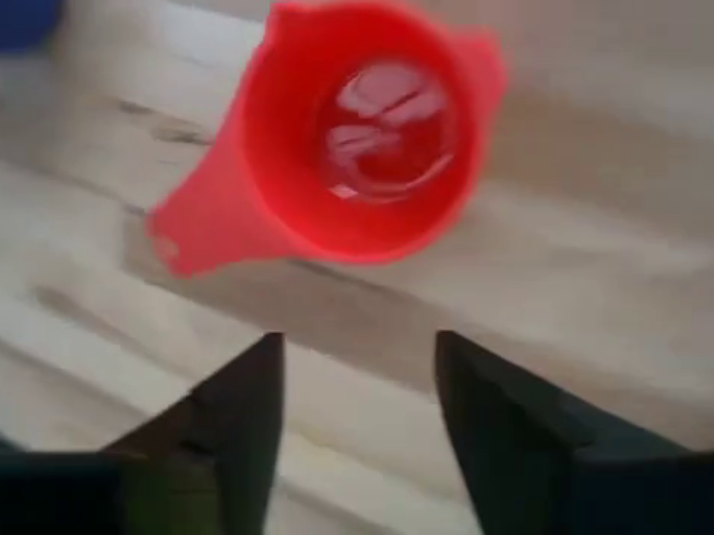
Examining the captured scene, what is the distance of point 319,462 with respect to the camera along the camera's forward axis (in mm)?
255

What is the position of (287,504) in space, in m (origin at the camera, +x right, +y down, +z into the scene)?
(-0.040, 0.136, 0.273)

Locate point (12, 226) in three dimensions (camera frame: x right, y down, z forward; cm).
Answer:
(-19.9, -2.4, 26.2)

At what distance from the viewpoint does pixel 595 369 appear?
194 millimetres

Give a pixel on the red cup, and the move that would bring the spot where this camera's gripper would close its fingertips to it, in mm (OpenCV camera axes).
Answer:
[378, 133], offset (6, -70, 75)

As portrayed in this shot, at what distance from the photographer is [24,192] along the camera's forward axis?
25.0cm

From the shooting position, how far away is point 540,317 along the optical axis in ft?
0.636

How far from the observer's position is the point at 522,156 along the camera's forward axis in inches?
6.90

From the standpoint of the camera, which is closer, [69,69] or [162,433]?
[162,433]

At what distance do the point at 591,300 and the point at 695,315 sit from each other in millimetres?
33

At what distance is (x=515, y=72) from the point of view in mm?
167

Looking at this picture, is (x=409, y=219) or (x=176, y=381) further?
(x=176, y=381)

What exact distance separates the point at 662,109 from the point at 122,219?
0.753ft

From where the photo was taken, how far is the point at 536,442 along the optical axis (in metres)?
0.068

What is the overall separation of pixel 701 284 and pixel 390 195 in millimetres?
111

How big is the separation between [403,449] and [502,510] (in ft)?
0.541

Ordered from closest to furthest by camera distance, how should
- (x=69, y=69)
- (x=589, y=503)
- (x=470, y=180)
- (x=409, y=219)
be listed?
(x=589, y=503)
(x=470, y=180)
(x=409, y=219)
(x=69, y=69)

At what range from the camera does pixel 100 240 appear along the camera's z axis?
24.6 cm
